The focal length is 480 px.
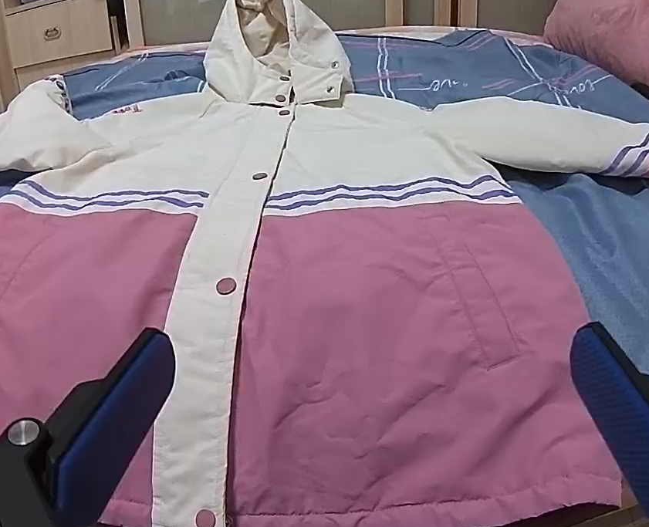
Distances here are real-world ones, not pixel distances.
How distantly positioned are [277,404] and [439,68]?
0.753 metres

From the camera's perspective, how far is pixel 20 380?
0.273m

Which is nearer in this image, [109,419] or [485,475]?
[109,419]

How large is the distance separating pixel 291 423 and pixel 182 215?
21.1cm

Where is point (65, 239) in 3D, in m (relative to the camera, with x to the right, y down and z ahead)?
(-0.224, -0.013, 0.368)

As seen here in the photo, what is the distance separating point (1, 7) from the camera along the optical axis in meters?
1.173

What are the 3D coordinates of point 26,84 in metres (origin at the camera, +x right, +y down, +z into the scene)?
(-1.079, -0.579, 1.359)

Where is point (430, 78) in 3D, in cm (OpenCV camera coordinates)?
(18.4, -32.3, 77.3)

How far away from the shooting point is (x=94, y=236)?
14.62 inches

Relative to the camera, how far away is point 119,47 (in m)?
1.296

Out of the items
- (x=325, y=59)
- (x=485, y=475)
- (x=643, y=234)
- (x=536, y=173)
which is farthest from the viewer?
(x=325, y=59)

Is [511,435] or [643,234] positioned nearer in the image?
[511,435]

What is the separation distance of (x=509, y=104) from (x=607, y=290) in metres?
0.304

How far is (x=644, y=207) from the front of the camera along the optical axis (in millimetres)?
391

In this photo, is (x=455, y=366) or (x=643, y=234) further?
(x=643, y=234)

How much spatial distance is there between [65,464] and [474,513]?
242 mm

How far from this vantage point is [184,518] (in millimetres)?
249

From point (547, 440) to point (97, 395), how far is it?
0.253 meters

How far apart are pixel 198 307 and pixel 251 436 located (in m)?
0.099

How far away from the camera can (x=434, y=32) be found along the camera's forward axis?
109.6 centimetres

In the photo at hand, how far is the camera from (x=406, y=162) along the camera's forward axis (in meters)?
0.457

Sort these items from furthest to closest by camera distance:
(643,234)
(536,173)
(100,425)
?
(536,173) > (643,234) > (100,425)

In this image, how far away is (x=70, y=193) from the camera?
1.481 ft
